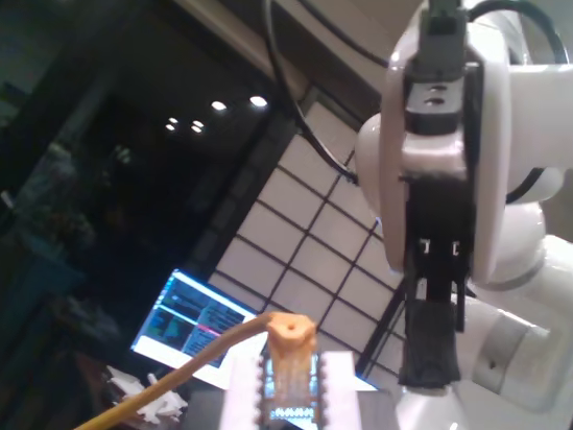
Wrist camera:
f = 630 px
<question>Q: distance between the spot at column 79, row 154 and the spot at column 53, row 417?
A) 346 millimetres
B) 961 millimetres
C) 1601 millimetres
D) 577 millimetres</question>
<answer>B</answer>
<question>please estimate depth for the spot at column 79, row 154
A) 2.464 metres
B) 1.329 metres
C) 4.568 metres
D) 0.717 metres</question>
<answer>A</answer>
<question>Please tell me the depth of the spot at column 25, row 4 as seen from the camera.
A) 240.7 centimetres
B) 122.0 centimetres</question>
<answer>A</answer>
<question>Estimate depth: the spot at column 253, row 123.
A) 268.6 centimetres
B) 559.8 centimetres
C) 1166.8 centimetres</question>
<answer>A</answer>
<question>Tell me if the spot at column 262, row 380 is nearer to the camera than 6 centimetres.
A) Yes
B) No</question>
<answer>B</answer>
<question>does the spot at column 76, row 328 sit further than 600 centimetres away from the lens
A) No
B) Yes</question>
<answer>A</answer>
